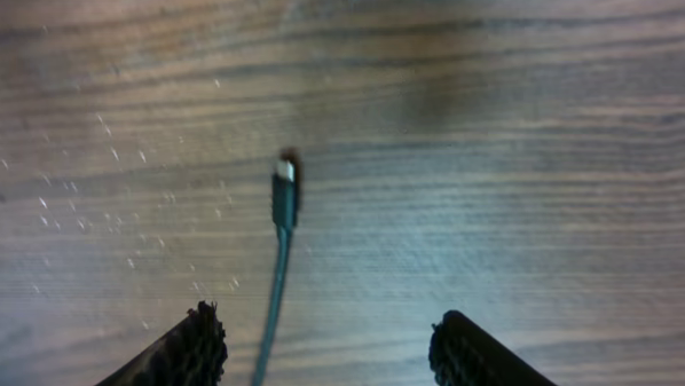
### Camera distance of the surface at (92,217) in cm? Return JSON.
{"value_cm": 17.1}

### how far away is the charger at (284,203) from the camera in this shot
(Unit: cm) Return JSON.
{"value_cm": 14.6}

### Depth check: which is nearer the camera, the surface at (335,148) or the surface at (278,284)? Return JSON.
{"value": "surface at (335,148)"}

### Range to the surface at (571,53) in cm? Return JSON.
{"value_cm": 11.3}

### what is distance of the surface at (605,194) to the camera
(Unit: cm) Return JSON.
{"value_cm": 13.1}

